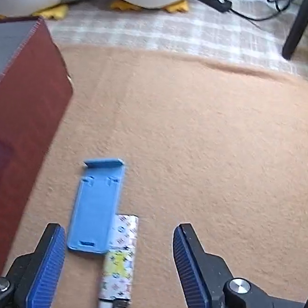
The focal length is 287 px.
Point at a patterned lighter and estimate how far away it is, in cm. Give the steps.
Location: (117, 268)
Edges: (102, 265), (133, 268)
Span in the image = √((133 − 102)² + (268 − 265)²) = 31 px
Physical span ≈ 2.3 cm
Distance from the camera = focal length × physical span ÷ span in the image = 287 × 2.3 ÷ 31 = 21.3 cm
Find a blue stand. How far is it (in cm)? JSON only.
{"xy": [96, 206], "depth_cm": 22.6}
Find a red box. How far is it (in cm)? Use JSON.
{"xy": [6, 132], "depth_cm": 19.5}
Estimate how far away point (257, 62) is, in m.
0.284
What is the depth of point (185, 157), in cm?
24.4
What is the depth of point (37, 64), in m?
0.213
